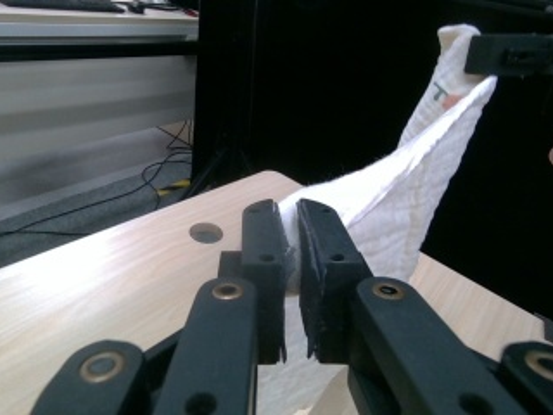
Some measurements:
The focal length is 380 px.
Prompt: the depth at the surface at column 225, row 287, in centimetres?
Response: I'd estimate 7.3 centimetres.

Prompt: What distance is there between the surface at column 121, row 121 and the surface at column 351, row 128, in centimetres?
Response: Looks like 105.3 centimetres.

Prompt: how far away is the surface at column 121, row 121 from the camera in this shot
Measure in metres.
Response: The surface at column 121, row 121 sits about 1.666 metres away.

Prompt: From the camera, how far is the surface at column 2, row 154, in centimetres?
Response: That's 130.0 centimetres.

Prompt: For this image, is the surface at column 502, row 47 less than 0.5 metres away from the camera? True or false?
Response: True

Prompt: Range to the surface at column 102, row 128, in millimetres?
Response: Roughly 1603 millimetres.

